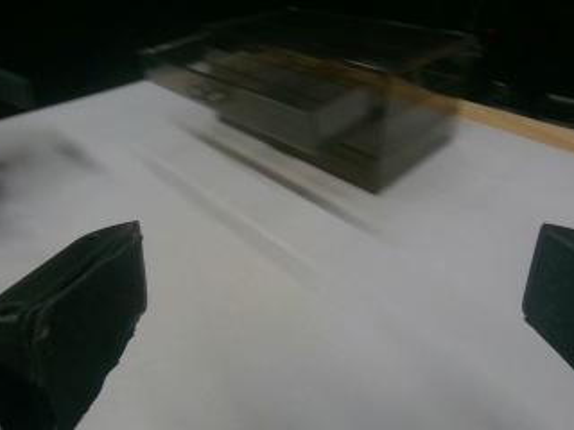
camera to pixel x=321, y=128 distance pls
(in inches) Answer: About 9.7 in from the camera.
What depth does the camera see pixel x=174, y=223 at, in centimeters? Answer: Somewhere near 31.6 cm.
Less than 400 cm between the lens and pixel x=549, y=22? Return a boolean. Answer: true
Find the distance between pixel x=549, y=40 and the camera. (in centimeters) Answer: Roughly 144.5 cm.
